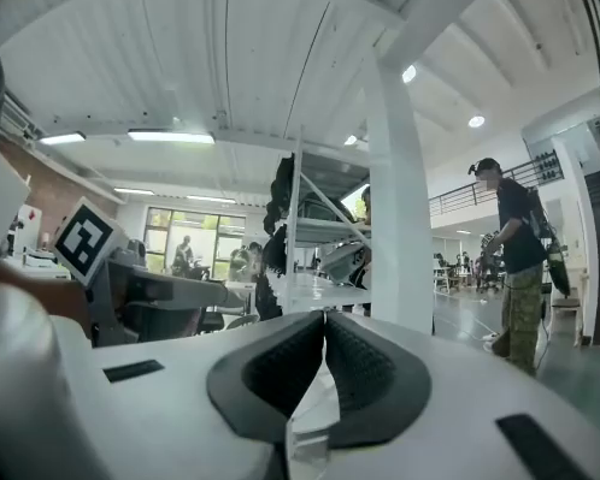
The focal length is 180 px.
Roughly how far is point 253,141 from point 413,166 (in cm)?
214.8

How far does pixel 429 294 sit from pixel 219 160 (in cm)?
361.4

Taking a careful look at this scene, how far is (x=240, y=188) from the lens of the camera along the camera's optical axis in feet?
13.259

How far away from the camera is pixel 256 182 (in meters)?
3.964

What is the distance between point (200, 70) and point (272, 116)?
95.4 centimetres

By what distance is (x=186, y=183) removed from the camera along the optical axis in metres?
3.795

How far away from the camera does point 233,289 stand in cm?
259.4

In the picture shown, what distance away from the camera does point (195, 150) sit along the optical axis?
2.805m

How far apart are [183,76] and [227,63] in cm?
53.9

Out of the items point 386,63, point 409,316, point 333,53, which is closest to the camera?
point 409,316

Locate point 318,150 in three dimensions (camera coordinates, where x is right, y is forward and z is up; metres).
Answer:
(0.102, 1.000, 0.530)

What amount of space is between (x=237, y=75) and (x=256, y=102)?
15.56 inches

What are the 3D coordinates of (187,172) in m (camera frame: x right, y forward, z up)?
(-2.537, 3.632, 1.418)

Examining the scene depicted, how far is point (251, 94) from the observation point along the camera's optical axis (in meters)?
1.606

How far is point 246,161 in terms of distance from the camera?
3.099m

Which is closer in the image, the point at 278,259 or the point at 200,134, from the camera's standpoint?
the point at 278,259

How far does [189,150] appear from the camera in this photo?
2799 mm

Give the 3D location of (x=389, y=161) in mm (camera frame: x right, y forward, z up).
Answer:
(455, 805, 400)

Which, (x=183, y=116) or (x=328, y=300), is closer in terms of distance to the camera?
(x=328, y=300)

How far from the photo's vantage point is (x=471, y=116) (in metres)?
3.248

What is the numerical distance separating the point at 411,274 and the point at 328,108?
1924mm

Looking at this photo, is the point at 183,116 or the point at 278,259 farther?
the point at 183,116

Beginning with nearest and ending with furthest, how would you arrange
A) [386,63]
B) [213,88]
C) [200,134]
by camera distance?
1. [386,63]
2. [213,88]
3. [200,134]
